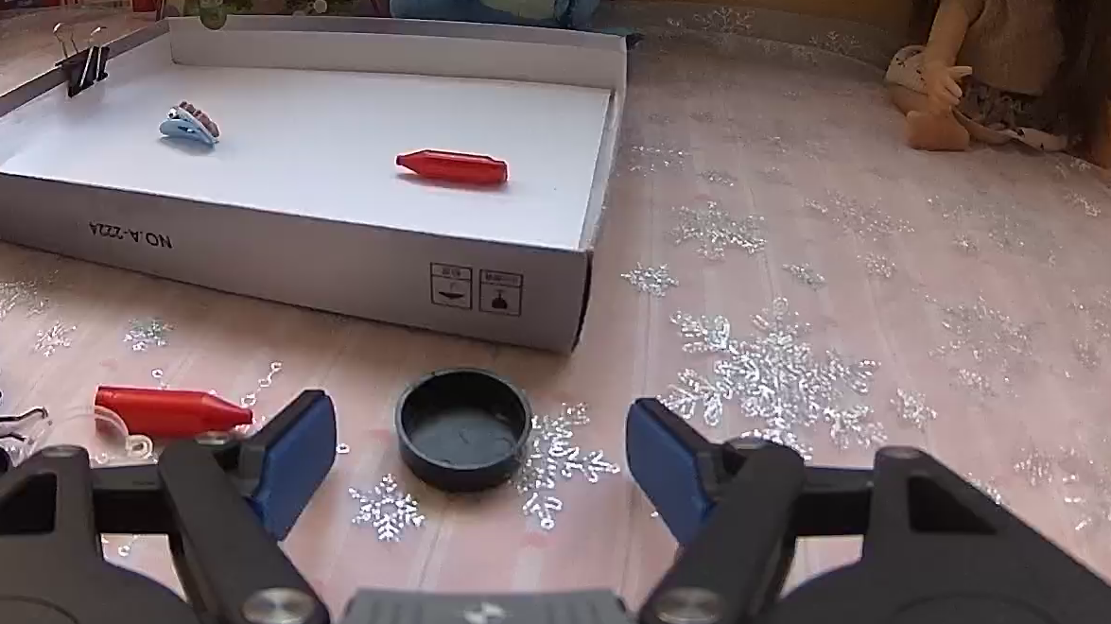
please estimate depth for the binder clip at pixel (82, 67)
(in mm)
349 mm or so.

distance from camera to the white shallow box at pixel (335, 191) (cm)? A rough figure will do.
Roughly 28 cm from the viewpoint.

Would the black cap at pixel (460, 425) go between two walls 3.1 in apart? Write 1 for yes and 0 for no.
1

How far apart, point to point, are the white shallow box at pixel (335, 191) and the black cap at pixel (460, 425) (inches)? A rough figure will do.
5 in

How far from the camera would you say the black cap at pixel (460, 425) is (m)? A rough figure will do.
Looks like 0.17 m.

